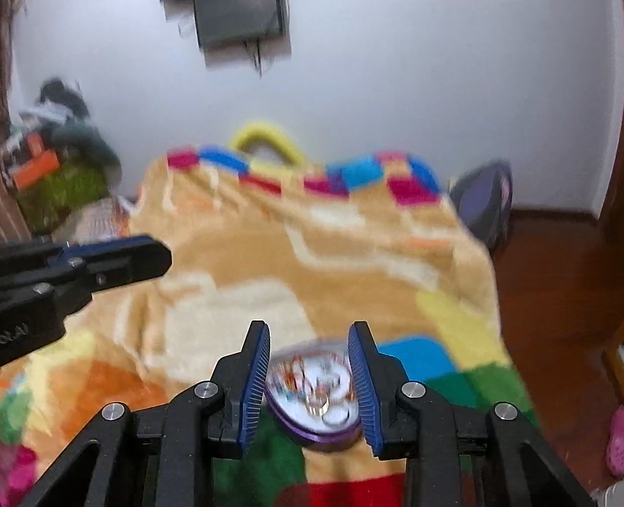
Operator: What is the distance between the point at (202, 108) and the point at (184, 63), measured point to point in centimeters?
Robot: 26.5 centimetres.
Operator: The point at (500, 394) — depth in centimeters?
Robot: 23.6 centimetres.
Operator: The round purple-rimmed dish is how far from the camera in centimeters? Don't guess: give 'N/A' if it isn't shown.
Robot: 23.6 centimetres.
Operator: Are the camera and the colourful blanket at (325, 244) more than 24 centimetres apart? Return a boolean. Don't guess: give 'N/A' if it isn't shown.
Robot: True
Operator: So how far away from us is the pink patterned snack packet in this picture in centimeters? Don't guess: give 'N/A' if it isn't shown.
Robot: N/A
